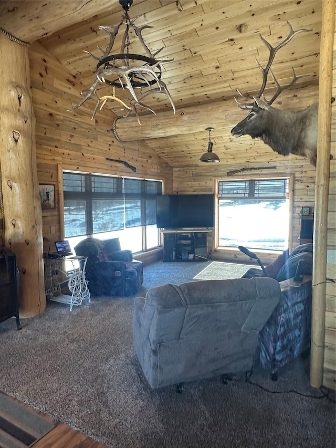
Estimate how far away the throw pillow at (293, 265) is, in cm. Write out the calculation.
Edges: (278, 273), (312, 267)
Real size ≈ 33.9 cm
Size in pixels = sqrt((312 - 278)^2 + (273 - 267)^2) = 35 px
Focal length ≈ 280 px
Depth = focal length * real size / size in pixels = 280 * 33.9 / 35 = 271.2 cm
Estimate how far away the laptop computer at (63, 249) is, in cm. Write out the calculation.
Edges: (61, 240), (65, 256)
Real size ≈ 24.4 cm
Size in pixels = sqrt((65 - 61)^2 + (256 - 240)^2) = 16 px
Depth = focal length * real size / size in pixels = 280 * 24.4 / 16 = 427.0 cm
